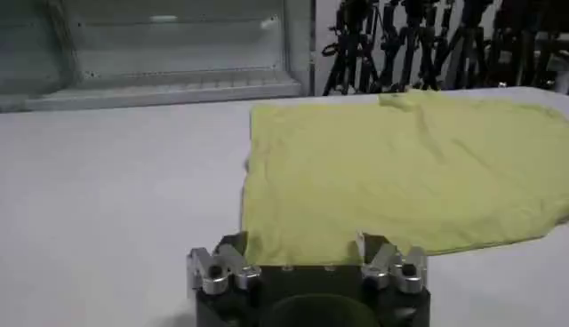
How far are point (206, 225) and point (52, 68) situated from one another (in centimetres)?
126.3

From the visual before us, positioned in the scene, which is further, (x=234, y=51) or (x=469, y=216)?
(x=234, y=51)

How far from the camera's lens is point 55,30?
1.165m

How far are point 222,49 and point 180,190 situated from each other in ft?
3.750

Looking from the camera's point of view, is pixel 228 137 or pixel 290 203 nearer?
pixel 290 203

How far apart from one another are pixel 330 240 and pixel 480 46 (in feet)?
4.809

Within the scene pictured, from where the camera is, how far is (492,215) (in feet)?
0.873

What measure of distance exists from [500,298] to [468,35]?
1405 mm

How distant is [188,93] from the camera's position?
101.8cm

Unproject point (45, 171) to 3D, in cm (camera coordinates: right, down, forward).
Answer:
(-31.2, 0.5, 37.8)

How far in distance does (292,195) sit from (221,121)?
0.280 m

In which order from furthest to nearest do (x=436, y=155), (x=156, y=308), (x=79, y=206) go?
(x=436, y=155)
(x=79, y=206)
(x=156, y=308)

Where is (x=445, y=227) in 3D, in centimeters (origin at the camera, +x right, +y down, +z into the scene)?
(14.1, 5.2, 25.6)

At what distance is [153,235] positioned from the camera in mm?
264

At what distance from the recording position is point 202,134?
0.481 m

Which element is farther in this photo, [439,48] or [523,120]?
[439,48]

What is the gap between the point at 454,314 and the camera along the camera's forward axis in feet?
0.614

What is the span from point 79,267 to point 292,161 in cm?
24.3

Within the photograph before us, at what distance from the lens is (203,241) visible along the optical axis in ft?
0.838

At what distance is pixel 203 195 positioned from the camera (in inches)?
12.64

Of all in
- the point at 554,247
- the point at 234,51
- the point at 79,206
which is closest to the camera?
the point at 554,247

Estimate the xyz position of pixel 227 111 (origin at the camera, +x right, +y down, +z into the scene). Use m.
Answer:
(-0.115, -0.110, 0.579)

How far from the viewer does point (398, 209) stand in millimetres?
283
